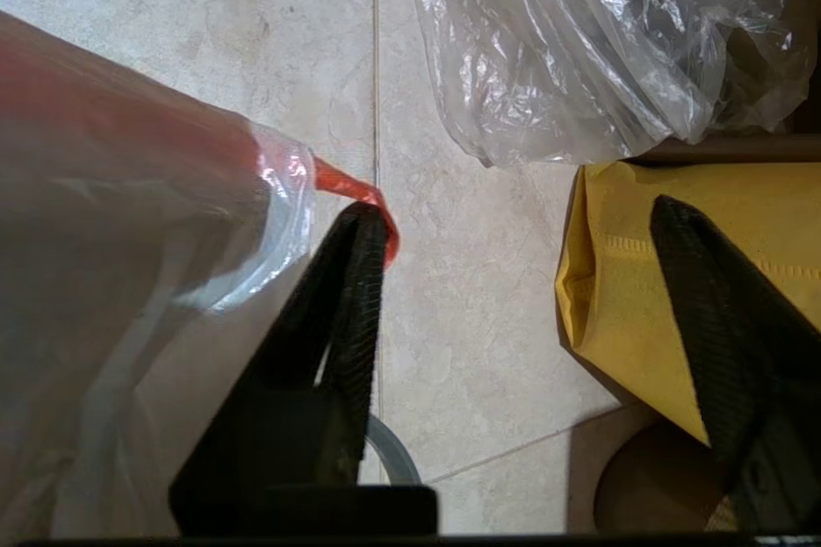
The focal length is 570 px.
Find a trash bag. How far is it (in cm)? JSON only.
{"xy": [619, 25], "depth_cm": 33.7}
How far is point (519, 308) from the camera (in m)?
0.432
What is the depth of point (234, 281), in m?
0.276
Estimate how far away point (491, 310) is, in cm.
41.5
